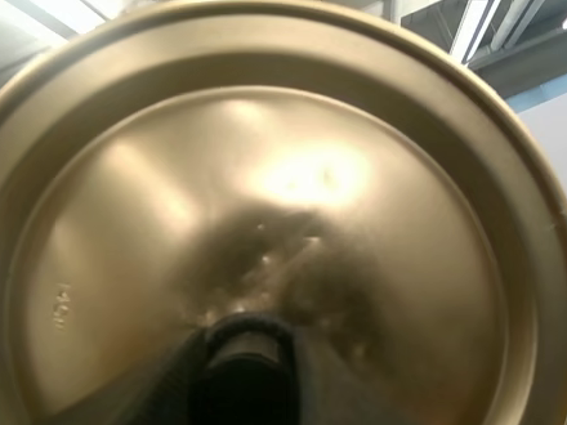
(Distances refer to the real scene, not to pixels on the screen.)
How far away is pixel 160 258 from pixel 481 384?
0.095 meters

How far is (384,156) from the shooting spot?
0.131 meters

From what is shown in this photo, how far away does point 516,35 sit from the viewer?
4035 mm

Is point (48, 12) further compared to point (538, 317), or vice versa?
point (48, 12)

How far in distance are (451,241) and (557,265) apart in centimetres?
2.7

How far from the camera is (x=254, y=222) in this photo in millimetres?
129

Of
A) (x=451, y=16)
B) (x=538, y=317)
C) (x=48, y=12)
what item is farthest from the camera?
(x=451, y=16)

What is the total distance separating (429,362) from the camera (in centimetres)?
13.5

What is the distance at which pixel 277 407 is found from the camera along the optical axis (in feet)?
0.361

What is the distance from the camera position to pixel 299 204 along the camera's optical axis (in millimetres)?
129

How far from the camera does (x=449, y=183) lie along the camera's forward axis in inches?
5.16

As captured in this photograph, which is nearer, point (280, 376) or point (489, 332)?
point (280, 376)

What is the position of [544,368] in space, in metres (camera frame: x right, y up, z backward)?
(0.070, -0.042, -0.128)

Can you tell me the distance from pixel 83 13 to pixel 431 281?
203.6cm

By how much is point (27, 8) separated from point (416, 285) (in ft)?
6.509

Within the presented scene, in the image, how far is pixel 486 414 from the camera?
0.137m

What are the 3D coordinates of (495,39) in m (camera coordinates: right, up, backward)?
(1.708, 1.395, -3.996)

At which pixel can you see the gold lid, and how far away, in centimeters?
(278, 188), 13.0 centimeters
